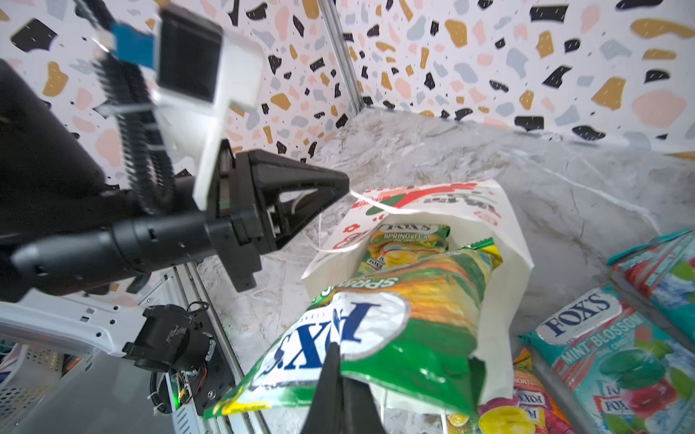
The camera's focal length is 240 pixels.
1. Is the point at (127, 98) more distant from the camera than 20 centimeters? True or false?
False.
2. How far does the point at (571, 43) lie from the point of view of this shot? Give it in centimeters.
41.0 centimeters.
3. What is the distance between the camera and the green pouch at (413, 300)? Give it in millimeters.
90 millimeters.
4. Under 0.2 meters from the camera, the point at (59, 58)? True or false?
False.
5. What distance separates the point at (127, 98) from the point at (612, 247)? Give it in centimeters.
54.9 centimeters.
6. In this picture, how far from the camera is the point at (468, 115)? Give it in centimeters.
62.8 centimeters.
